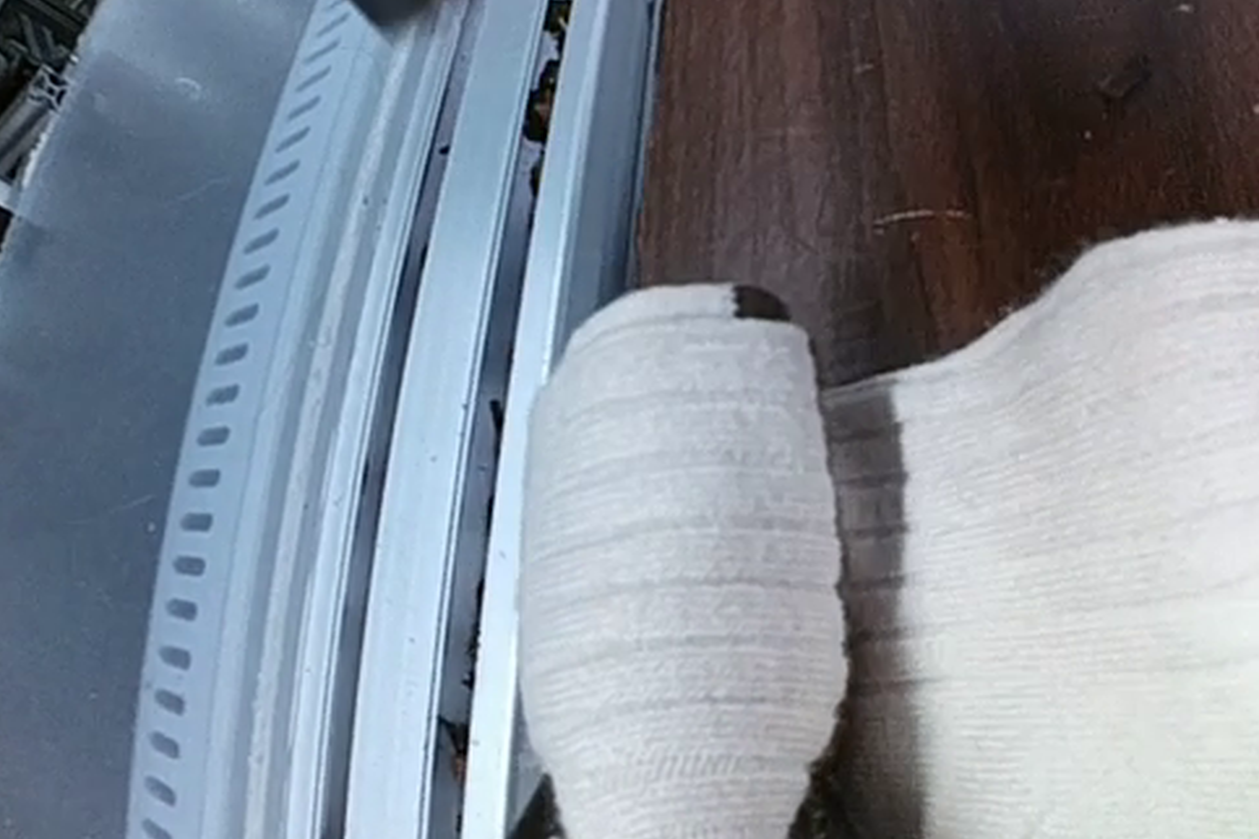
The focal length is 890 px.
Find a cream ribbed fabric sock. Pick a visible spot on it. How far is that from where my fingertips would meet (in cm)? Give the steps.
Where the fingertips would meet: pixel (691, 808), depth ≈ 9.2 cm
Cream ribbed fabric sock: pixel (679, 600), depth ≈ 7.9 cm
Ahead = object depth - fingertip depth = 7.9 - 9.2 = -1.3 cm
Right of the fingertips ≈ -0.1 cm
Down from the fingertips ≈ -3.0 cm
Distance = √(ahead² + right² + down²) = √((-1.3)² + (-0.1)² + (-3.0)²) = 3.3 cm
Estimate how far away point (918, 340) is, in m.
0.12
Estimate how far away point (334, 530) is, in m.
0.16
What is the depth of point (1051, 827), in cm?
7.3
